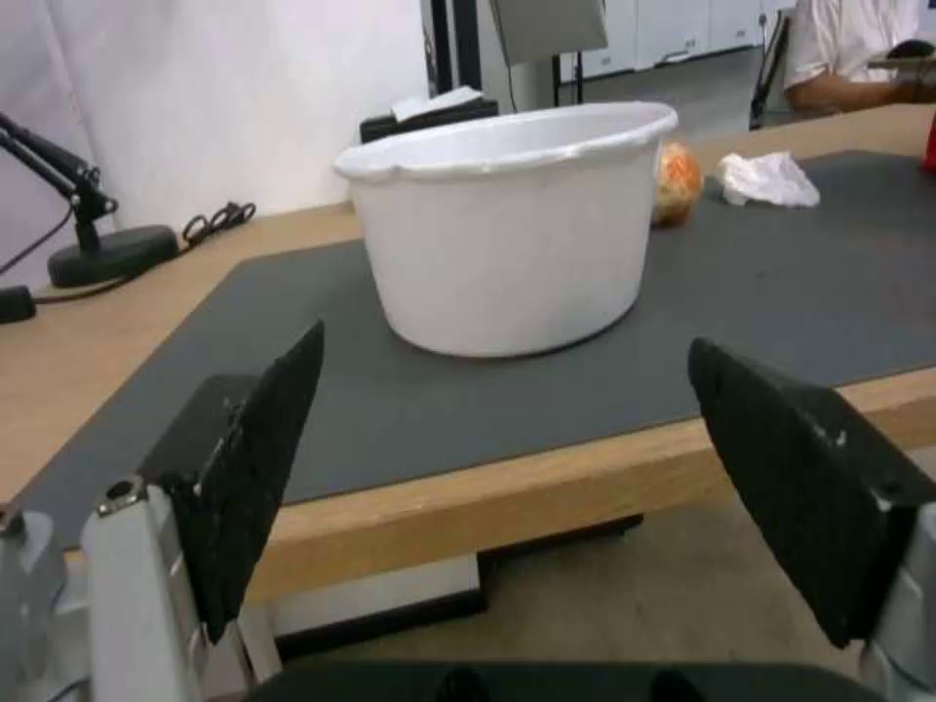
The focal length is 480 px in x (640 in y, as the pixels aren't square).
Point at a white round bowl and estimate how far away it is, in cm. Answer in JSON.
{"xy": [507, 223], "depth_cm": 24.1}
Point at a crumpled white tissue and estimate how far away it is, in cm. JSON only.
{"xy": [767, 180], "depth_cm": 45.2}
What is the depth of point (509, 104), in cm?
277.7
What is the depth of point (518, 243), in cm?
24.7
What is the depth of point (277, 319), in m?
0.392
